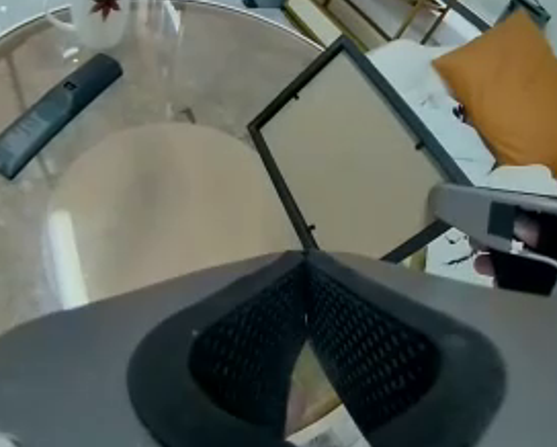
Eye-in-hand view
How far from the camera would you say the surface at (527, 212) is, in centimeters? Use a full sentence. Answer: Along the camera's viewing axis, the surface at (527, 212) is 14.6 cm out.
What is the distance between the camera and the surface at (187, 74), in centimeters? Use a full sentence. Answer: Looking through the camera, the surface at (187, 74) is about 53.0 cm away.
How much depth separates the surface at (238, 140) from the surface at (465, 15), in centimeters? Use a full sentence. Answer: The extra depth of the surface at (465, 15) over the surface at (238, 140) is 45.0 cm.
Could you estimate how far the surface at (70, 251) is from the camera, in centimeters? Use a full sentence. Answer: The z-distance from the camera to the surface at (70, 251) is 46.9 cm.
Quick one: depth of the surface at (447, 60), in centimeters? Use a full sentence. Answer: The surface at (447, 60) has a depth from the camera of 84.0 cm.
